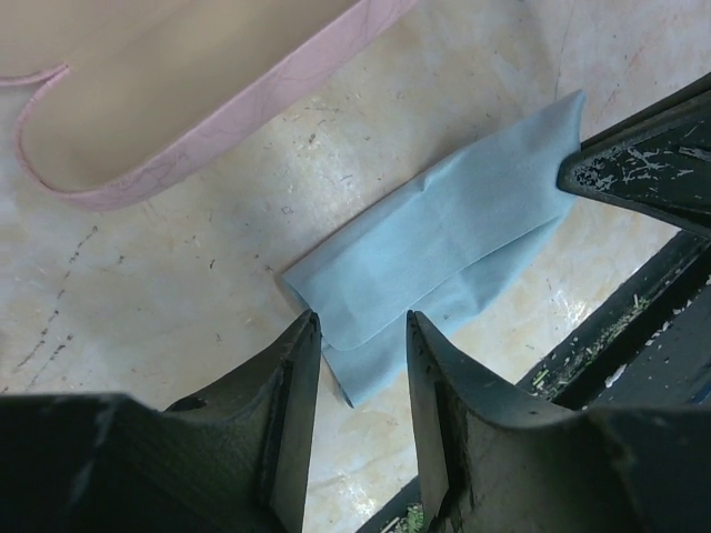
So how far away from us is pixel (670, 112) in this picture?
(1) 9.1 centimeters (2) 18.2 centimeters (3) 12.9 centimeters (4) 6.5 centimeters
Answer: 3
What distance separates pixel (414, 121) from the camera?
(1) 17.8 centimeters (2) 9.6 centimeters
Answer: 1
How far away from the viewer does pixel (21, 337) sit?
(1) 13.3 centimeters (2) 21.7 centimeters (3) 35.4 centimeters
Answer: 1
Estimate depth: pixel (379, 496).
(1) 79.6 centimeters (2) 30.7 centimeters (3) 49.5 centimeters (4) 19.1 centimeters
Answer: 4
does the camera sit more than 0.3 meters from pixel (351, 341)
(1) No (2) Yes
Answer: 1
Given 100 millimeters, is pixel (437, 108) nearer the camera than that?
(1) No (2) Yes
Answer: 1
